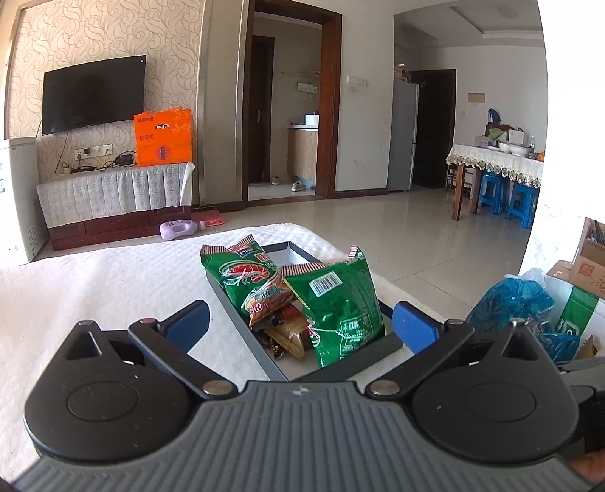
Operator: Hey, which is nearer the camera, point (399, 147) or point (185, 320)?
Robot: Point (185, 320).
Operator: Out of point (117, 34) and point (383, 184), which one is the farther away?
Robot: Point (383, 184) is further.
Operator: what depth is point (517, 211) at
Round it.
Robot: About 10 feet from the camera.
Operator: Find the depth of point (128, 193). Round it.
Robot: Around 6 feet.
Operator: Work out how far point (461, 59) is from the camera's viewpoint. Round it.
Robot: 12 feet or so.
